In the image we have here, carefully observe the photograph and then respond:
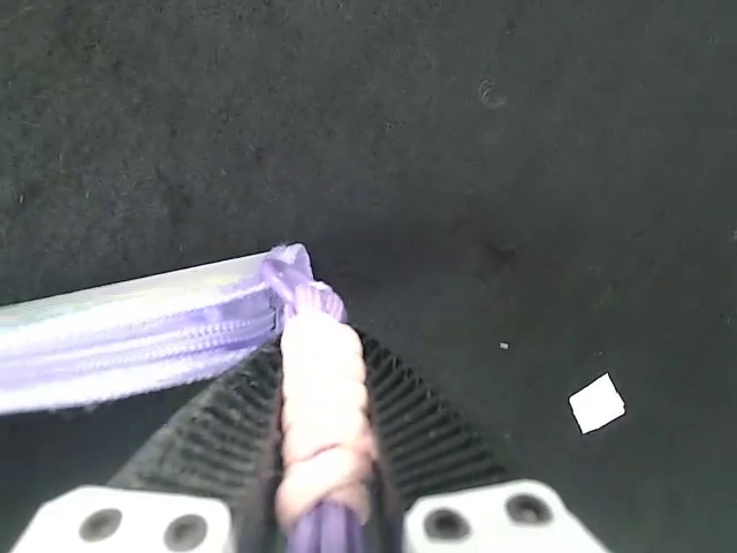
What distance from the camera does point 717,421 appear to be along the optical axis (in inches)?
10.59

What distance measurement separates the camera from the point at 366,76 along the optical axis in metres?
0.230

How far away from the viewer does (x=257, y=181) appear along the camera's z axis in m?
0.234

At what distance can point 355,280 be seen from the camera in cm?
24.4

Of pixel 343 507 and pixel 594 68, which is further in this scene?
pixel 594 68

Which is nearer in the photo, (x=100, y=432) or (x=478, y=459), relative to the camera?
(x=478, y=459)

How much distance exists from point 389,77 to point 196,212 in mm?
105

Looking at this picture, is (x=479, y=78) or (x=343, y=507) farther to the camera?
(x=479, y=78)

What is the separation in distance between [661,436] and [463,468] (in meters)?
0.232

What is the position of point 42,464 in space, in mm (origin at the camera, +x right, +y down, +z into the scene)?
(-149, 90, 244)

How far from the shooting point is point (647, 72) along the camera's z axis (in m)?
0.239

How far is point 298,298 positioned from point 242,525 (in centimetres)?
7.1

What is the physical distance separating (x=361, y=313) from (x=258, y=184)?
2.98 inches

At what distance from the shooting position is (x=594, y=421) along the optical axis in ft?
0.867

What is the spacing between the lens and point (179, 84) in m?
0.226

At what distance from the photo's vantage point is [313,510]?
93 millimetres

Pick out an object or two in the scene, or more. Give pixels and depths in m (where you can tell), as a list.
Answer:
- small white scrap (598, 403): 0.263 m
- pouch (127, 333)

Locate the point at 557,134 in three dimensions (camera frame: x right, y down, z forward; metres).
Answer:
(0.090, -0.063, 0.240)
